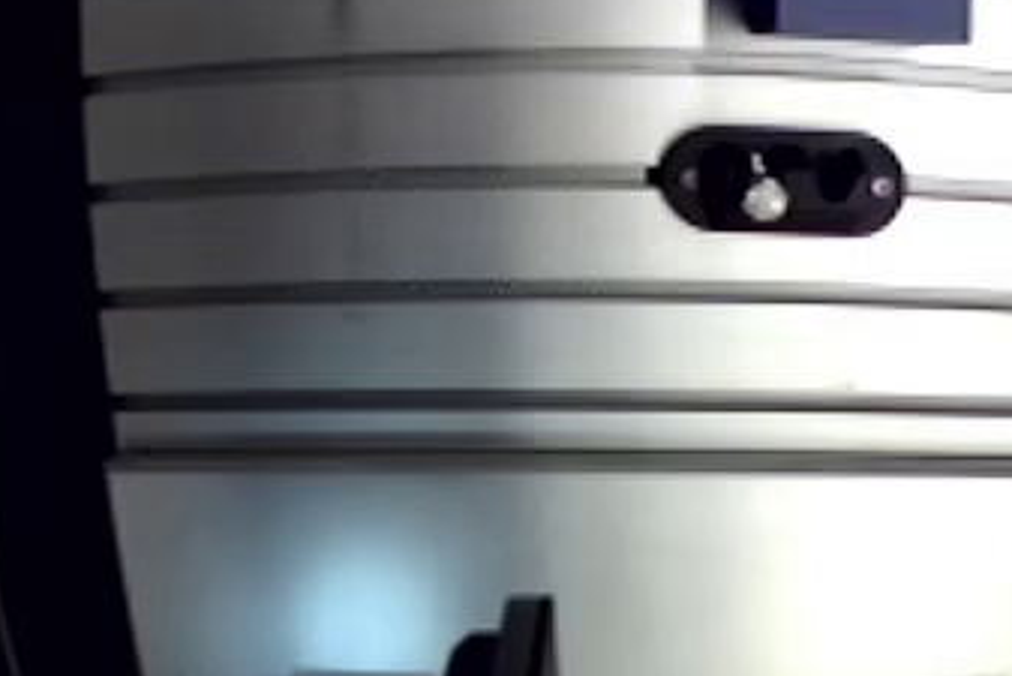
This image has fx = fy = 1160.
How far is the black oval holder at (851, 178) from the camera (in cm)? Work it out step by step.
Actual span ~ 10.9 cm
Opposite edges: (650, 175), (905, 185)
Span in the image = sqrt((905 - 650)**2 + (185 - 175)**2) = 255 px
Depth = focal length * actual span / span in the image = 1160 * 10.9 / 255 = 49.6 cm
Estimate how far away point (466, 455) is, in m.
0.520
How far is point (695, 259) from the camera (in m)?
0.494
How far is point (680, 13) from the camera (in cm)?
45.5
